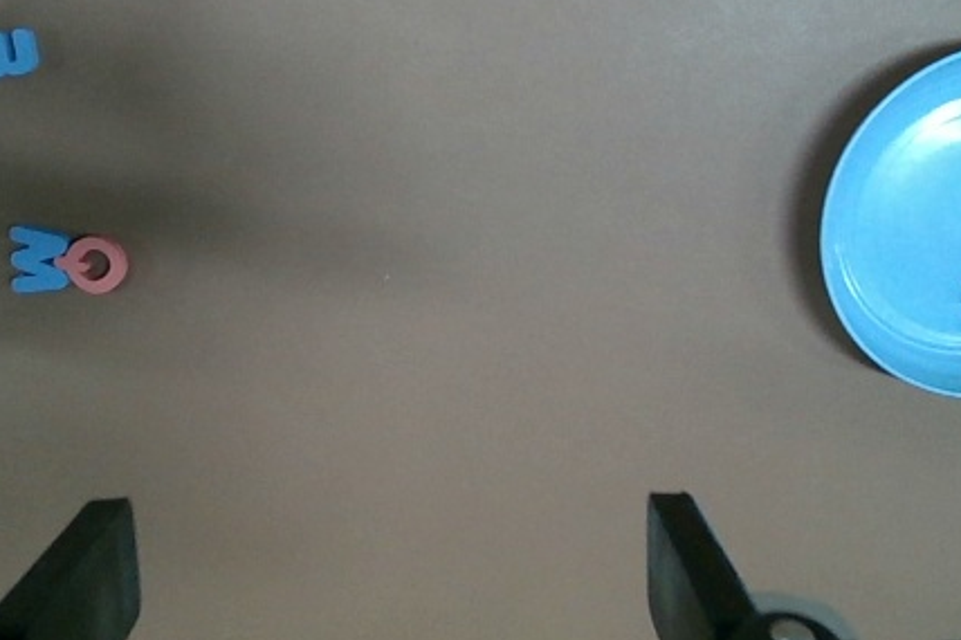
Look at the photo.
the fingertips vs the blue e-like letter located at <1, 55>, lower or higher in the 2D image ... Lower.
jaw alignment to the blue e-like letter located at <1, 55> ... 22.5 cm left, 9.8 cm up.
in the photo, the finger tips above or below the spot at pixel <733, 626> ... Above.
